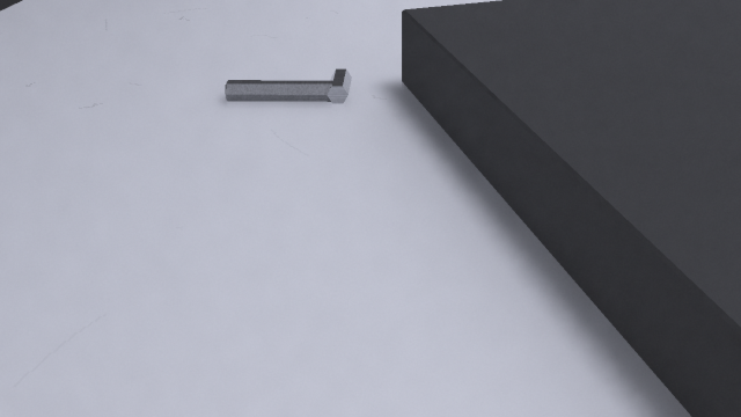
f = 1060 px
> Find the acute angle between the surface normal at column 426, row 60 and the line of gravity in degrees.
90°
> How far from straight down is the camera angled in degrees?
63°
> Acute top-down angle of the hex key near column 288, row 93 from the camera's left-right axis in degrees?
3°
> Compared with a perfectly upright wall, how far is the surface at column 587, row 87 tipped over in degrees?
90°
